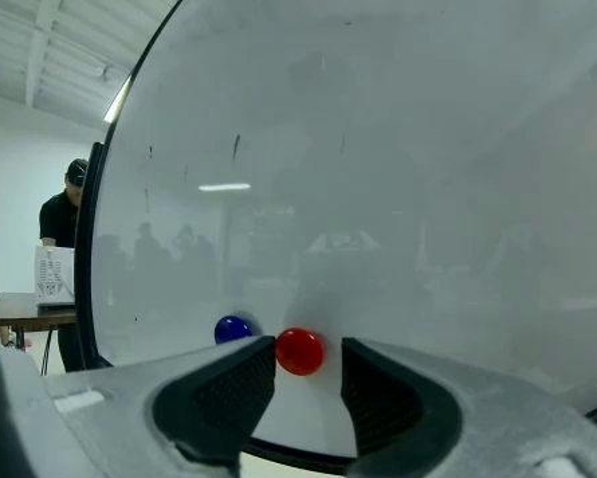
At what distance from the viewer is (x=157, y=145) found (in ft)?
0.571

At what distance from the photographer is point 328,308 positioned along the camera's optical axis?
0.106 metres

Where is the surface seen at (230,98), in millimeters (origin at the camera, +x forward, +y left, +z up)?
(147, 58, 118)

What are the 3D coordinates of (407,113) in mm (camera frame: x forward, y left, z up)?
(101, -65, 75)

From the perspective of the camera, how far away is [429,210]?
3.67 inches

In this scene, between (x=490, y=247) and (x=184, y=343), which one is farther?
(x=184, y=343)

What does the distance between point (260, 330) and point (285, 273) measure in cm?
4.0

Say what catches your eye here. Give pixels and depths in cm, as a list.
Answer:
- blue magnet [232,329]: 12.2 cm
- red magnet [302,351]: 10.3 cm

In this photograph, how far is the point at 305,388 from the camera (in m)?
0.105

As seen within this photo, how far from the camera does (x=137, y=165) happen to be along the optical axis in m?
0.184

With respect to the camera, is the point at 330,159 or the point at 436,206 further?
the point at 330,159

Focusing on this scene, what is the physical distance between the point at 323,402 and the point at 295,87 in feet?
0.684

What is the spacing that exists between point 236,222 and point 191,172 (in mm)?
66

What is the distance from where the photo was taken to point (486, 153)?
8.4 centimetres

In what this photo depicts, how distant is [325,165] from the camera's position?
11.4cm

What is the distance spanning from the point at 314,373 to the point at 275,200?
106 mm

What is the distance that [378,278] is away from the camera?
0.099m

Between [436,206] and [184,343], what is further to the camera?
[184,343]
